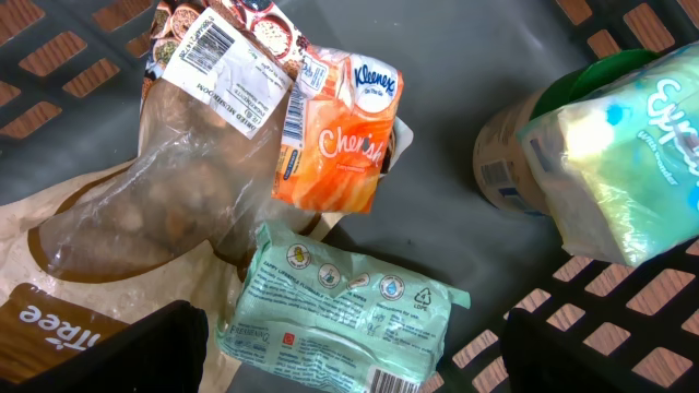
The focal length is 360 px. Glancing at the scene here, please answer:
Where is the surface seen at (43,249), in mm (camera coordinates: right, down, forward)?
(-128, 22, 146)

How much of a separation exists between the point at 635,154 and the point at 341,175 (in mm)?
108

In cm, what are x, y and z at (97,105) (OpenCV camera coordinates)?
(-13.7, -5.0, 19.0)

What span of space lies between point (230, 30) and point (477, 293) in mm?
195

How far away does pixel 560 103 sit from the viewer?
13.6cm

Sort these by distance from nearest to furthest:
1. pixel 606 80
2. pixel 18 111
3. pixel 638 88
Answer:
1. pixel 638 88
2. pixel 606 80
3. pixel 18 111

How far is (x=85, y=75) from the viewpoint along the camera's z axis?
0.174m

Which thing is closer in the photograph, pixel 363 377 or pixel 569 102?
pixel 569 102

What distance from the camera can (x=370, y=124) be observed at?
0.546 feet

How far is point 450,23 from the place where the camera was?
219 mm

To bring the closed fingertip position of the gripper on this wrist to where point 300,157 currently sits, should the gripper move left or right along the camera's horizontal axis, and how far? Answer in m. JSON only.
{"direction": "left", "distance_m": 0.021}

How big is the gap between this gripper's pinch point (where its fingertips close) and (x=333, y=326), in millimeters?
88

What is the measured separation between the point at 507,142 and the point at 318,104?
0.092m

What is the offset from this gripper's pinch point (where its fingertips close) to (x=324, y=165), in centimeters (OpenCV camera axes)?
(-1.1, -4.8, 6.2)

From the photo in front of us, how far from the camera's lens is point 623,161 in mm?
104

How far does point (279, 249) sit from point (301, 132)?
0.192ft

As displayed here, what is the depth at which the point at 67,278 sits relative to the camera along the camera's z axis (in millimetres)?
150

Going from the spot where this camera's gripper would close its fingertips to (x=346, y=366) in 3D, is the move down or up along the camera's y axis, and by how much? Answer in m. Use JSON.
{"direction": "down", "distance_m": 0.051}

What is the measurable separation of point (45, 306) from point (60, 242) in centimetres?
2.7

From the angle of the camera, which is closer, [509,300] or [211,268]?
[211,268]

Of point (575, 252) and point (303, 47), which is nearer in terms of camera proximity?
point (575, 252)

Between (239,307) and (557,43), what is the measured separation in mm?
238

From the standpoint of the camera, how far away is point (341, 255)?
193mm

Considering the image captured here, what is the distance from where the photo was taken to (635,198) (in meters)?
0.103

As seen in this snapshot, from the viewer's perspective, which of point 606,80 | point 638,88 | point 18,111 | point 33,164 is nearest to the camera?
point 638,88

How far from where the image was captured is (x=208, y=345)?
0.624 ft

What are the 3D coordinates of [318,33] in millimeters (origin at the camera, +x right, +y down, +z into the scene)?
(-20, -99, 214)
